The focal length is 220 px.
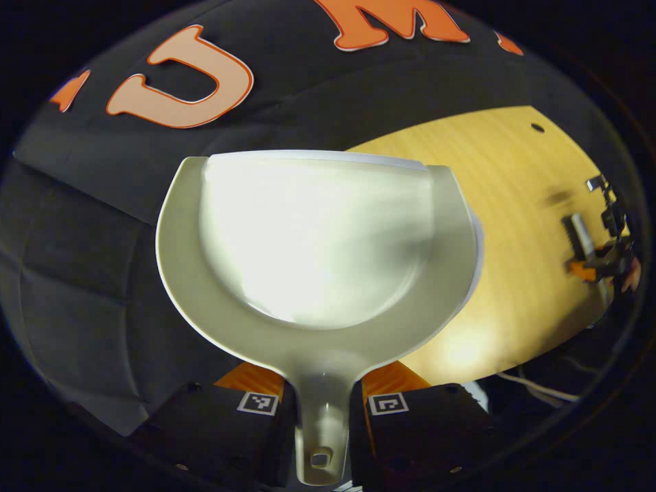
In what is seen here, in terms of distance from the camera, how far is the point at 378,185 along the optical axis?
145mm

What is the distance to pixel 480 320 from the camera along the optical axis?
284mm

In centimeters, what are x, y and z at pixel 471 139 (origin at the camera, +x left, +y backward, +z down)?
(-34.1, -37.2, -28.4)

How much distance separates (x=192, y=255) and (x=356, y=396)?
135 millimetres

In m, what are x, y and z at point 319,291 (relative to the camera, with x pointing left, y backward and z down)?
(0.005, -0.141, 0.034)

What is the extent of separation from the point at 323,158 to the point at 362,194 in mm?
39

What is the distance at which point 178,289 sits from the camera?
102mm

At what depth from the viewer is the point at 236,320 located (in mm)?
118

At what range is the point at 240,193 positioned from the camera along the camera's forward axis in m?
0.142

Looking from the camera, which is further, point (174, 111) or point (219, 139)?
point (219, 139)

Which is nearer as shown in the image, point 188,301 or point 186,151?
point 188,301

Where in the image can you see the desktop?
(516, 205)

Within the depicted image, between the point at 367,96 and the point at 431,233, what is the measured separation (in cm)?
44.5

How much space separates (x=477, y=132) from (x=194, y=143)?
675mm

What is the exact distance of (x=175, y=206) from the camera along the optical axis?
12.2cm

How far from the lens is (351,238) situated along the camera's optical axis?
0.145m

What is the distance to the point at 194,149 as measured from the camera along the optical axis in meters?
0.403

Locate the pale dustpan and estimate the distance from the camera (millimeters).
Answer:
(318,239), 144 millimeters

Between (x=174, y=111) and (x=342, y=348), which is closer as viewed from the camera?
(x=342, y=348)
